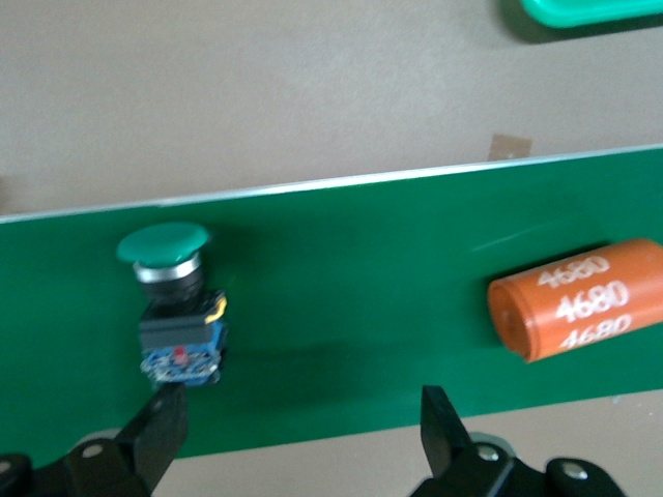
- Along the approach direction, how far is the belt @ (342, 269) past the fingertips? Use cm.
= 5.7
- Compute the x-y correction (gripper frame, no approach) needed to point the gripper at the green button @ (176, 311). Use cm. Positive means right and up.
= [-6.6, 2.6]
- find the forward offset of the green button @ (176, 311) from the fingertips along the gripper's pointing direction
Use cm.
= 3.5
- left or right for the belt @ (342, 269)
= right
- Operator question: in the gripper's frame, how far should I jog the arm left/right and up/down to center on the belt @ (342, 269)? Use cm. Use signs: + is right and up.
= [1.6, 4.3]
